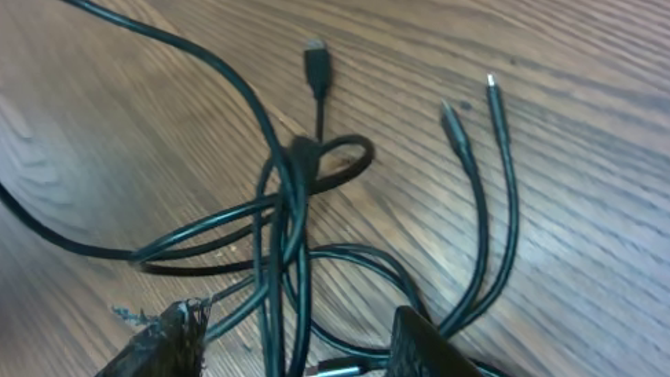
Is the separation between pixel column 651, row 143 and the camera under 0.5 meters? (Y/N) Y.
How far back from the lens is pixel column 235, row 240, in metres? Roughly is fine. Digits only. 0.28
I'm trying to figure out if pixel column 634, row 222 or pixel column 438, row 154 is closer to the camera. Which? pixel column 634, row 222
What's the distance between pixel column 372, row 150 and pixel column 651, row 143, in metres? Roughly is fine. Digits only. 0.13
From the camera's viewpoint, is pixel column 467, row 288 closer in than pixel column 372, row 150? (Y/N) Y.
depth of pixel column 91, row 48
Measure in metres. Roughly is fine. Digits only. 0.38
